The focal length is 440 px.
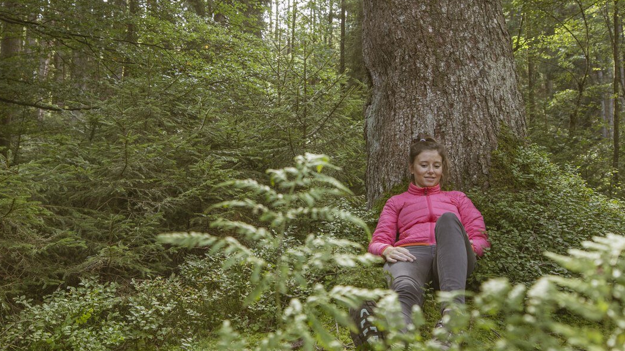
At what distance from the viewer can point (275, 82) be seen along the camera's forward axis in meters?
7.54

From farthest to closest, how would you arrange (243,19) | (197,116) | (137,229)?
1. (243,19)
2. (197,116)
3. (137,229)

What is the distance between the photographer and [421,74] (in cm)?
484

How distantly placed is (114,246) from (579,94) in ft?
57.5

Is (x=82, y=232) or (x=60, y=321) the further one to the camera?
(x=82, y=232)

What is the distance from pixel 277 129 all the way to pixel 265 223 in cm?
145

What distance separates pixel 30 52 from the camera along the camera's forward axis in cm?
659

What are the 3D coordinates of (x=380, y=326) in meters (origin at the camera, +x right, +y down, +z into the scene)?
(0.23, 0.55, 1.78)

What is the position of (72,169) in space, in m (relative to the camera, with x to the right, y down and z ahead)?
(-2.95, -0.07, 5.09)

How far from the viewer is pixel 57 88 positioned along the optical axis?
628cm

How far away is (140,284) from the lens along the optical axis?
14.6ft

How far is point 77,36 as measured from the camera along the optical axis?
6.17m

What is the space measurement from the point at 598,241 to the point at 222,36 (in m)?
9.36

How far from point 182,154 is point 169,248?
128 cm

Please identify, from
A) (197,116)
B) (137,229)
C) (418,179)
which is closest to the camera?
(418,179)

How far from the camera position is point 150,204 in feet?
18.3

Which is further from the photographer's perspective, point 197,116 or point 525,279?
point 197,116

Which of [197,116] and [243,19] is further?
[243,19]

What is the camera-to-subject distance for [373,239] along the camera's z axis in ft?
13.3

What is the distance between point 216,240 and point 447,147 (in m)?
3.52

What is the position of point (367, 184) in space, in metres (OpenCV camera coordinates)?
(0.60, 0.07, 5.40)

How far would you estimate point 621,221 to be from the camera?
4.86 m

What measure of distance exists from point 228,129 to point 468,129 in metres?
3.41
